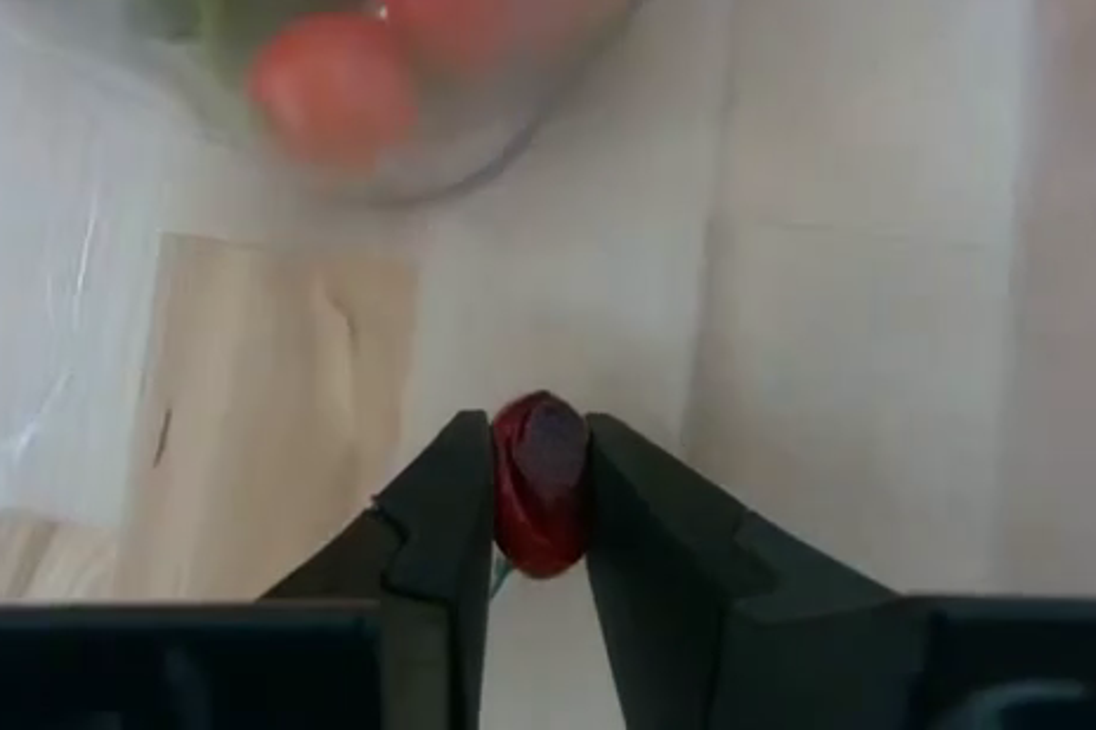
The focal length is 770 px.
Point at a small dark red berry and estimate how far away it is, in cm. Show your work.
Location: (537, 485)
Edge pixels: (540, 390), (540, 577)
Span in pixels = 577 − 390 = 187 px
Physical span ≈ 2.5 cm
Distance = focal length × physical span ÷ span in pixels = 770 × 2.5 ÷ 187 = 10.3 cm
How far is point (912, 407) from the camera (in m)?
0.12
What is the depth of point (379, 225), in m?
0.12
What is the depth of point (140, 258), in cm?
12.8
